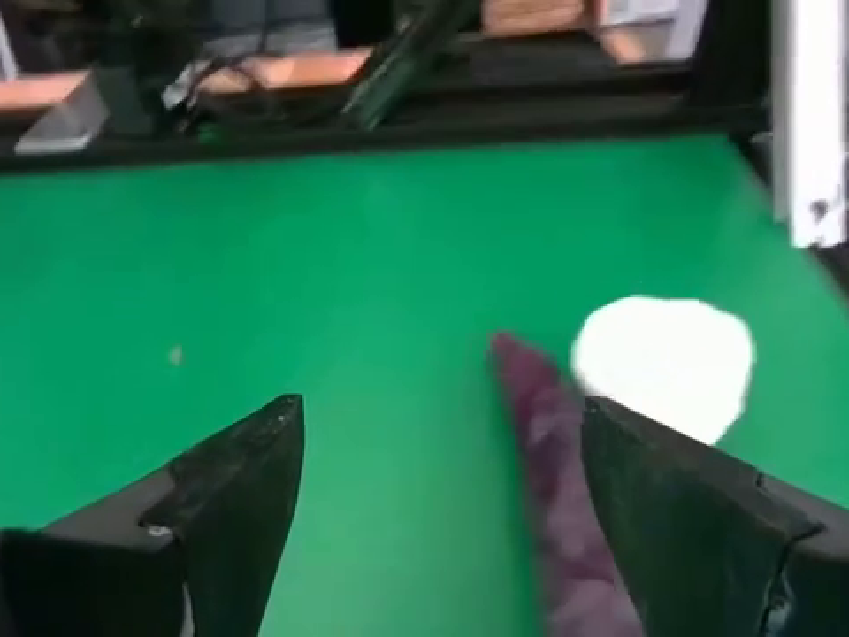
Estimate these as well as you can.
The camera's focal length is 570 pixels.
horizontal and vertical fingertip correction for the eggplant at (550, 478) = 4 centimeters to the right and 5 centimeters down
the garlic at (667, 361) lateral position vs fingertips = 8 centimeters to the right
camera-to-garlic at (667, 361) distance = 18 centimeters
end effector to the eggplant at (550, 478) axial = 6 centimeters
